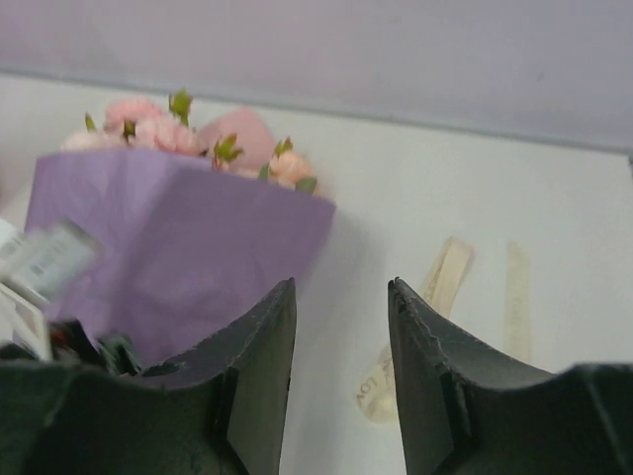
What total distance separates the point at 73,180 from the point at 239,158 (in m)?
0.195

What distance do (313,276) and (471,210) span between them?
210 mm

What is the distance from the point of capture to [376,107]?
0.624 meters

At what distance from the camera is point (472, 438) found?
0.179ft

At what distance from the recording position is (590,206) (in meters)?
0.503

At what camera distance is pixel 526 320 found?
42.3cm

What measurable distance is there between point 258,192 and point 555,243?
33.9cm

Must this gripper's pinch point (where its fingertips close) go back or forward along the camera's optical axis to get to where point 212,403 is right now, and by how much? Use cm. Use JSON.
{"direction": "back", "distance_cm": 9.3}

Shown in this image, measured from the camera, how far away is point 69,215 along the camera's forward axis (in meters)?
0.431

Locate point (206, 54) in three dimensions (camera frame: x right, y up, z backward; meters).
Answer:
(-0.157, 0.261, -0.622)

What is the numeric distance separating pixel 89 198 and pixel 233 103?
0.306 metres

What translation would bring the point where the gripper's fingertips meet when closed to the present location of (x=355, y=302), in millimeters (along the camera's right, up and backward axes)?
(32, -49, -290)

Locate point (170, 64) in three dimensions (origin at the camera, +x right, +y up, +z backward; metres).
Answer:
(-0.216, 0.258, -0.652)

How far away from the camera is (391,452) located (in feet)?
1.181

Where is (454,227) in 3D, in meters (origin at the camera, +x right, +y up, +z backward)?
(0.162, 0.012, -0.492)

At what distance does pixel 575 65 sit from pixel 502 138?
0.131 metres

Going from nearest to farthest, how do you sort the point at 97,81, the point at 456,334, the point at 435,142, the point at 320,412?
the point at 456,334 → the point at 320,412 → the point at 435,142 → the point at 97,81

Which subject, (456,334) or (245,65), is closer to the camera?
(456,334)

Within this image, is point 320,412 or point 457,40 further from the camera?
point 457,40

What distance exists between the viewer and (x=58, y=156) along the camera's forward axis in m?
0.453

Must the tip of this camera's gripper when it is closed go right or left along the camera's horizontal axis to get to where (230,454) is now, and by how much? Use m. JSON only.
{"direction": "left", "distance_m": 0.022}

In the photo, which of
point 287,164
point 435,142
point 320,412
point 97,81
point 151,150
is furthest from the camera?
point 97,81

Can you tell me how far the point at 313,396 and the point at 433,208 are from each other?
26.0 centimetres

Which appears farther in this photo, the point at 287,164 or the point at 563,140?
the point at 563,140

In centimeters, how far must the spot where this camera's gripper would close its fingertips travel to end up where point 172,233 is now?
28.8

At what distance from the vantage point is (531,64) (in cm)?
51.7

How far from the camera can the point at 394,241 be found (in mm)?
482
